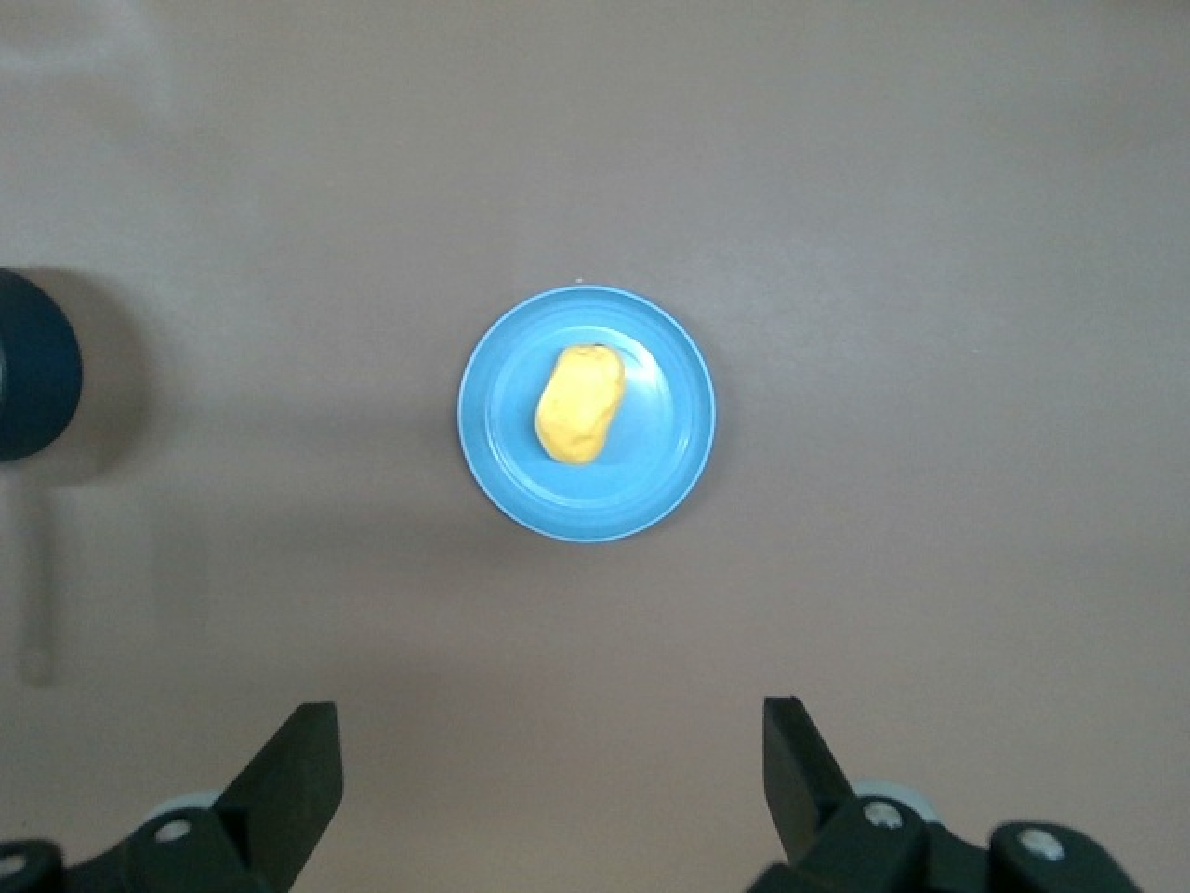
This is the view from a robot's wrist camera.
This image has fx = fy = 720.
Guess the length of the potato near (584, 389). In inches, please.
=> 3.6
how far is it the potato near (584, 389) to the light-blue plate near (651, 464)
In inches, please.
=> 3.5
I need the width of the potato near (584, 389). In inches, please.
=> 2.2
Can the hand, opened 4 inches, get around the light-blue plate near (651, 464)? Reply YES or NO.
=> NO
